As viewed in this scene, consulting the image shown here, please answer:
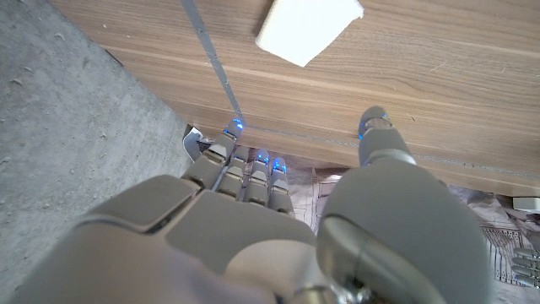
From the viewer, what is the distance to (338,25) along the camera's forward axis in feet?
0.620

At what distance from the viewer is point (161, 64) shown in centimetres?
35.1

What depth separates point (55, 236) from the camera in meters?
0.331

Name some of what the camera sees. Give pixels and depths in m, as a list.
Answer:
- sponge (308, 28): 0.199 m

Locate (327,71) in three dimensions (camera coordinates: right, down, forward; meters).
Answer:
(0.082, -0.121, 0.284)

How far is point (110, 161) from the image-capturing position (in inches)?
16.16

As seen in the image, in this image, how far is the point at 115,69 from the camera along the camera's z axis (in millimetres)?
381

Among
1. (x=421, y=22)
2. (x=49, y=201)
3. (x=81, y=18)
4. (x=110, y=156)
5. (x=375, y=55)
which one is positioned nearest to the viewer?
(x=421, y=22)

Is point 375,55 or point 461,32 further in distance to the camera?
point 375,55

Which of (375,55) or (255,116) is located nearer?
(375,55)

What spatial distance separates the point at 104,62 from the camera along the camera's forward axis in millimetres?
358

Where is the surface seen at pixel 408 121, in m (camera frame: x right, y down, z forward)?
(0.269, -0.068, 0.375)

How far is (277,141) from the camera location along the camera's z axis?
65.8 centimetres

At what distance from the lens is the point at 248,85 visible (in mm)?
364

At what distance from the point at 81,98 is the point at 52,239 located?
0.232 m

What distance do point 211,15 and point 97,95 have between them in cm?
28.9

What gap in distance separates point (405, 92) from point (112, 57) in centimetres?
53.5

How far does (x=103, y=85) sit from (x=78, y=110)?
0.212 ft
